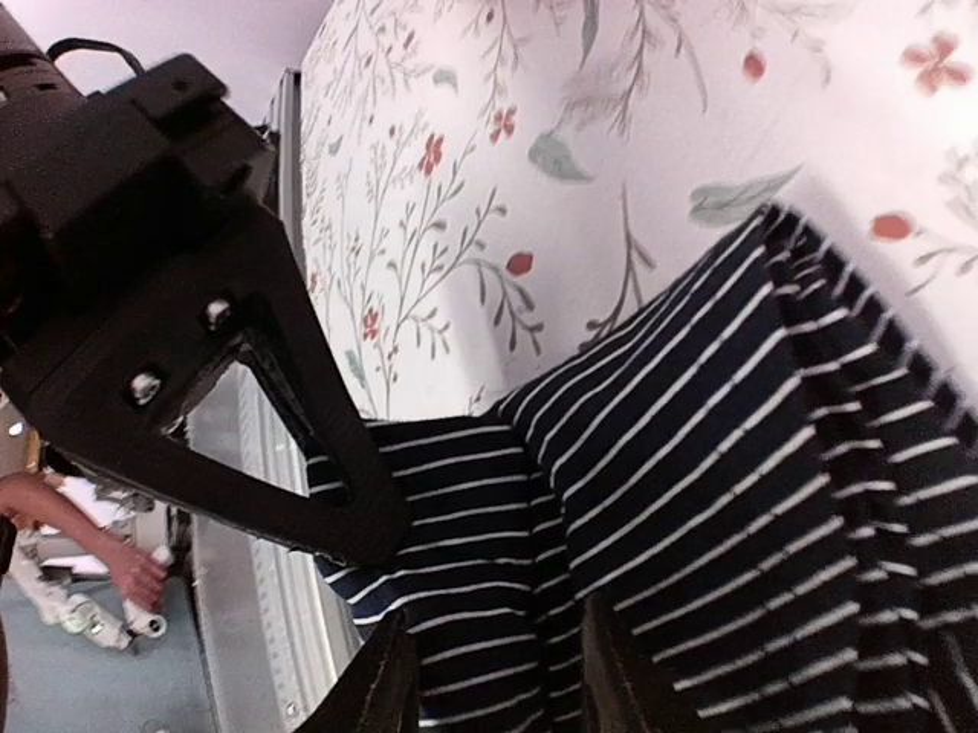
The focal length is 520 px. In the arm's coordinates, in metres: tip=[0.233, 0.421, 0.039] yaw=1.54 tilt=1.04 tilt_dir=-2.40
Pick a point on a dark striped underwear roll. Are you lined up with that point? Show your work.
Dark striped underwear roll: at (749, 469)
Spot straight below the gripper: (503, 628)
Error right in the picture ≈ 0.046 m
Error up in the picture ≈ 0.029 m
Picture right, in the arm's axes = (cos(yaw), sin(yaw)) = (cos(1.54), sin(1.54)) = (0.031, 1.000)
Picture up, in the arm's axes = (-sin(yaw), cos(yaw)) = (-1.000, 0.031)
Move = error right * picture right + error up * picture up = 0.046 * (0.031, 1.000) + 0.029 * (-1.000, 0.031) = (-0.028, 0.047) m
Goal = tip + move = (0.233, 0.421) + (-0.028, 0.047) = (0.205, 0.468) m
Distance to move = sqrt((-0.028)^2 + 0.047^2) = 0.055 m
Lined up (within 0.02 m)? 0.055 >= 0.02, so no
